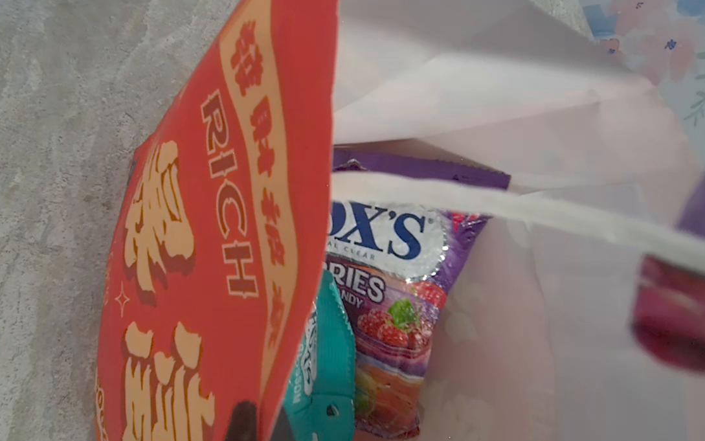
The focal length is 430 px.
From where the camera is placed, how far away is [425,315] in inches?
8.48

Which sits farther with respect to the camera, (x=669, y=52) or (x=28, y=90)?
(x=669, y=52)

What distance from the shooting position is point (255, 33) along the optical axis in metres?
0.091

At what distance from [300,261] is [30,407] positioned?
10.86 inches

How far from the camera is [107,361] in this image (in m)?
0.189

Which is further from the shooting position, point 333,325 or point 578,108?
point 333,325

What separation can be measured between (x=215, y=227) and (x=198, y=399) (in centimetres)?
4.0

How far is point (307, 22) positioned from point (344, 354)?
0.535 ft

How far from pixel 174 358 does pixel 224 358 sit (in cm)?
3.2

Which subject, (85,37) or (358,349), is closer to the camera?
(358,349)

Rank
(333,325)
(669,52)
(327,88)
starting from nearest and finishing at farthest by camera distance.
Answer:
(327,88), (333,325), (669,52)

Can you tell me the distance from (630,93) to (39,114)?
1.050 ft

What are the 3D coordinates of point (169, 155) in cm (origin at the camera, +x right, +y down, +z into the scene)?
(-5.9, -1.9, 12.9)

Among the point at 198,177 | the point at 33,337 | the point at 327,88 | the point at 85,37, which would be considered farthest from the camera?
the point at 85,37

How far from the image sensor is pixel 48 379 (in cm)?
25.6

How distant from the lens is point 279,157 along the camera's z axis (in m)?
0.083

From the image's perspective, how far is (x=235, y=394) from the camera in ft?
0.310

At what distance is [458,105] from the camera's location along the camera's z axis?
16.1cm

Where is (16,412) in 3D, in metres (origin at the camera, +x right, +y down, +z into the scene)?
(-0.206, 0.111, 0.244)

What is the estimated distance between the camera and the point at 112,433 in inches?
7.09

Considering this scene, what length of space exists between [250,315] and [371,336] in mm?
136

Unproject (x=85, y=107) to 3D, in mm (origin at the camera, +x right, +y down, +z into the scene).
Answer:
(-194, -76, 280)

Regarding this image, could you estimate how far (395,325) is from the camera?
21.6 cm
